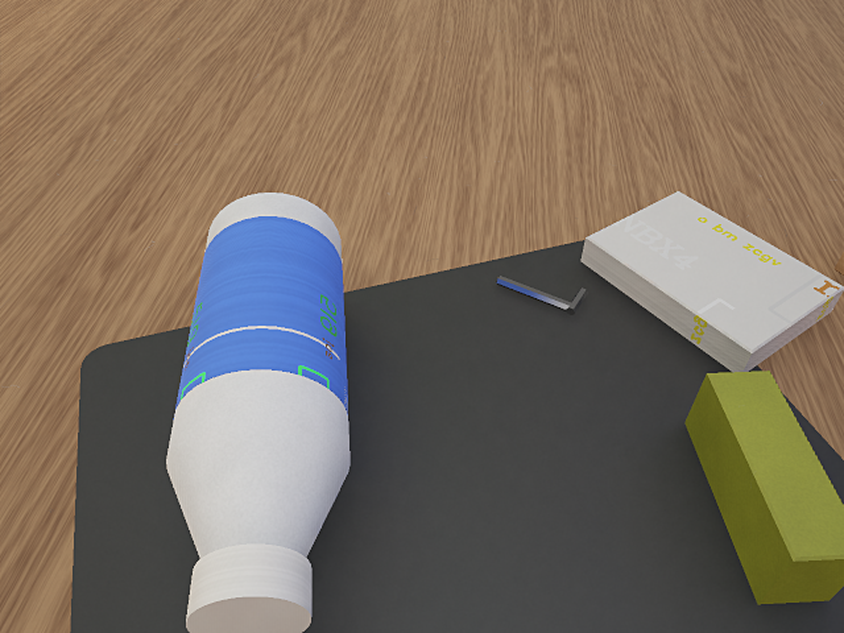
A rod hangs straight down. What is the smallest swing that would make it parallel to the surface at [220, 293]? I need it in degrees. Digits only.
63
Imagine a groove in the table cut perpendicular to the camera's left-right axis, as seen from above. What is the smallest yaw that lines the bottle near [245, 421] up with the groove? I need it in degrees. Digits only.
6
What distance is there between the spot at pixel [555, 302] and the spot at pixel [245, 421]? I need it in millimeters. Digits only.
149
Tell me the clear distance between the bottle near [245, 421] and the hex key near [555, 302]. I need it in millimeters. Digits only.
68
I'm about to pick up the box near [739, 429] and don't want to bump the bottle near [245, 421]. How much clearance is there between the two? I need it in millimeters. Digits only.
116
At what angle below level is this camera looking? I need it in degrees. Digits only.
44
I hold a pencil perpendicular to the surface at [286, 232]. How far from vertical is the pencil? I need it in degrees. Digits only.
19
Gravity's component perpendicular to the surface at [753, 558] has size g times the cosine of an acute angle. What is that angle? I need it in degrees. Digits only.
90
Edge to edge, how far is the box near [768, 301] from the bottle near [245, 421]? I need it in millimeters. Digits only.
106
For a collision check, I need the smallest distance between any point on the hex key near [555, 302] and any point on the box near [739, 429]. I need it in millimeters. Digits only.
63
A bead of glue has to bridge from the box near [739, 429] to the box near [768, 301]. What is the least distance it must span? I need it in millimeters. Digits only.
21
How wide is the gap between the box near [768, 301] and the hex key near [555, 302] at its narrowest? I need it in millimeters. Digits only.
14
